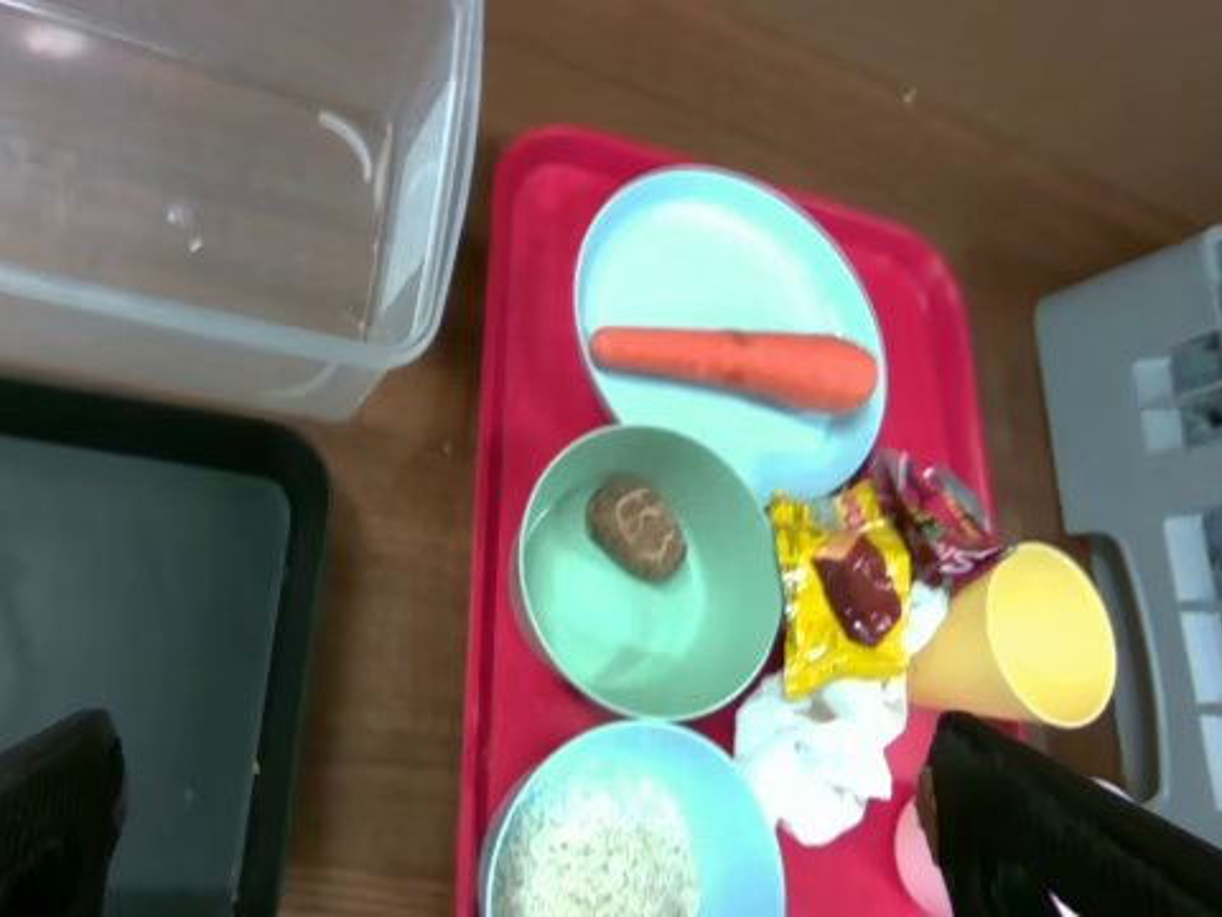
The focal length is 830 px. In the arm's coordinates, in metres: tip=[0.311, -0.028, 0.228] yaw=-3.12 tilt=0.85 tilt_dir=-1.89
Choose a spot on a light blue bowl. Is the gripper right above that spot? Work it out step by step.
Light blue bowl: pixel (635, 747)
Where the gripper would land: (310, 743)
Error right in the picture ≈ 0.126 m
Error up in the picture ≈ -0.001 m
Picture right, in the arm's axes = (cos(yaw), sin(yaw)) = (cos(-3.12), sin(-3.12)) = (-1.000, -0.022)
Picture up, in the arm's axes = (-sin(yaw), cos(yaw)) = (0.022, -1.000)
Move = error right * picture right + error up * picture up = 0.126 * (-1.000, -0.022) + (-0.001) * (0.022, -1.000) = (-0.126, -0.002) m
New position = tip + move = (0.311, -0.028) + (-0.126, -0.002) = (0.185, -0.030) m
Distance to move = sqrt((-0.126)^2 + (-0.002)^2) = 0.126 m
Lined up (within 0.02 m)? 0.126 >= 0.02, so no
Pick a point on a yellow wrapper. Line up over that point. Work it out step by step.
Yellow wrapper: pixel (826, 658)
Where the gripper would land: (310, 743)
Error right in the picture ≈ 0.196 m
Error up in the picture ≈ 0.034 m
Picture right, in the arm's axes = (cos(yaw), sin(yaw)) = (cos(-3.12), sin(-3.12)) = (-1.000, -0.022)
Picture up, in the arm's axes = (-sin(yaw), cos(yaw)) = (0.022, -1.000)
Move = error right * picture right + error up * picture up = 0.196 * (-1.000, -0.022) + 0.034 * (0.022, -1.000) = (-0.195, -0.038) m
New position = tip + move = (0.311, -0.028) + (-0.195, -0.038) = (0.116, -0.066) m
Distance to move = sqrt((-0.195)^2 + (-0.038)^2) = 0.199 m
Lined up already (within 0.02 m)? 0.199 >= 0.02, so no
